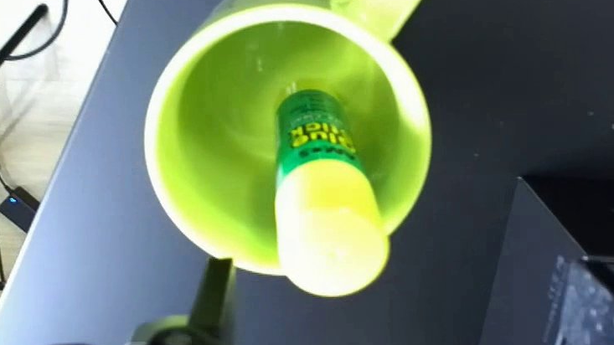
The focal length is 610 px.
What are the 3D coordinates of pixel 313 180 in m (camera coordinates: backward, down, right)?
(-0.180, 0.002, 0.002)

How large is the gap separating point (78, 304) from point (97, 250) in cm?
3.6

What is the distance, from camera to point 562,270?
239 mm

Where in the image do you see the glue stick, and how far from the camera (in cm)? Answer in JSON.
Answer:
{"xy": [327, 221], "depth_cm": 16.6}

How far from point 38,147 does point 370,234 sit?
3.422 feet

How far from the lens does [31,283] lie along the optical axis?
315 mm

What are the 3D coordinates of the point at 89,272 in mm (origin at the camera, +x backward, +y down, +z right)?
(-311, 52, -112)

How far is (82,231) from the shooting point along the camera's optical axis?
30.2 cm

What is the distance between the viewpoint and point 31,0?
984 mm

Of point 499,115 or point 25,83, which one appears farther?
point 25,83

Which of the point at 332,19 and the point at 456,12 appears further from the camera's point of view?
the point at 456,12

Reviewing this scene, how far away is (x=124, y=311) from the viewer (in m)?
0.321

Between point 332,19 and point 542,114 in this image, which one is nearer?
point 332,19

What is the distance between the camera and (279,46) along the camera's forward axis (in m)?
0.258

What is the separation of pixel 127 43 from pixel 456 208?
0.555ft

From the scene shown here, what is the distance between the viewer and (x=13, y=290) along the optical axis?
12.46 inches

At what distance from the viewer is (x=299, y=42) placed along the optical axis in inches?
10.11

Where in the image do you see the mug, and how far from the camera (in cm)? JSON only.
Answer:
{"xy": [207, 149], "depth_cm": 23.7}

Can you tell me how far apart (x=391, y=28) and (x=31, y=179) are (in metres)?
1.059
